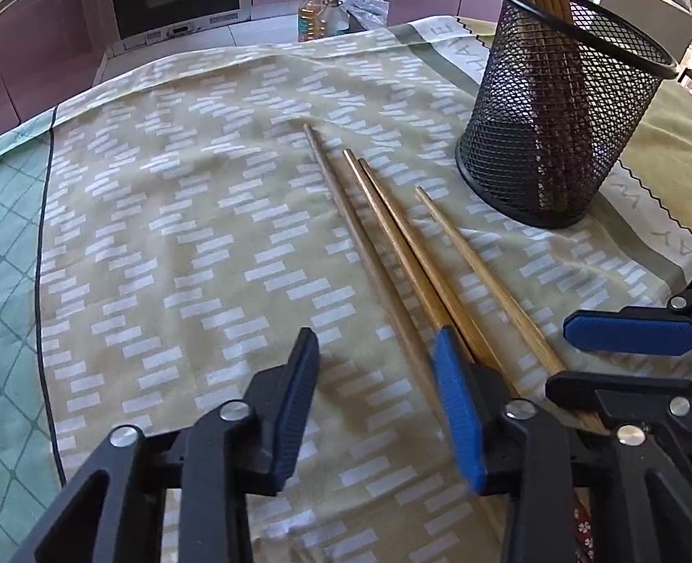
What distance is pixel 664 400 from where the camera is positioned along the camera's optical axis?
3.30 inches

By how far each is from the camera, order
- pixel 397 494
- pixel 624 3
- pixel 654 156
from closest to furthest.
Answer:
1. pixel 397 494
2. pixel 654 156
3. pixel 624 3

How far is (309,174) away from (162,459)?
139 mm

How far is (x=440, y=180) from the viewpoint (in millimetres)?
176

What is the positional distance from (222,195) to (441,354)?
0.12m

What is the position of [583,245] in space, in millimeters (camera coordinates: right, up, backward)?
(115, 15, -160)

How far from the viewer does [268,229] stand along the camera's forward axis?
0.517 feet

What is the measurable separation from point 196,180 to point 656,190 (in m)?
0.28

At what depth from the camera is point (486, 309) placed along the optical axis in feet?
0.47

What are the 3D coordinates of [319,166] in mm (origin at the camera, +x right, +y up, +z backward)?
(-13, 55, -178)

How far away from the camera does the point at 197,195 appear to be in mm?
165

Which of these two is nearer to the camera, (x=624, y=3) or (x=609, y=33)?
(x=609, y=33)

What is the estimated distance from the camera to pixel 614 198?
0.590 feet

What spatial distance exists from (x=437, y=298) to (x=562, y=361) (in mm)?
57

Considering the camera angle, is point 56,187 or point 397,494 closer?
point 397,494

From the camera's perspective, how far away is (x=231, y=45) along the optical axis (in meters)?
1.68

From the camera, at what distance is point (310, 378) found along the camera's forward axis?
0.11 m

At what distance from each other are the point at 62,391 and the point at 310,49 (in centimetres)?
26.4

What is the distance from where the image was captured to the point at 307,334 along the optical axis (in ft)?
0.39

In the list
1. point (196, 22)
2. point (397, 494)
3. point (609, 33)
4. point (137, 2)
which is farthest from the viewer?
point (196, 22)

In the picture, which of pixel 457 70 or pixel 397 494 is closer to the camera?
pixel 397 494

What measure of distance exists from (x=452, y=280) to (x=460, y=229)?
27mm

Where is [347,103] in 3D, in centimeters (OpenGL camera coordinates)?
(0.0, 10.3, -20.6)
